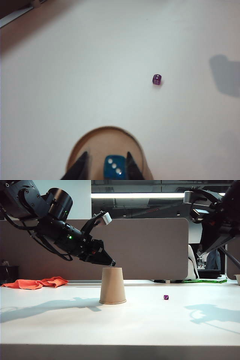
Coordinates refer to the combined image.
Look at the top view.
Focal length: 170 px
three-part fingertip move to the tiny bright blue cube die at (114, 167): 0.4 centimetres right, 1.3 centimetres down, 0.4 centimetres forward
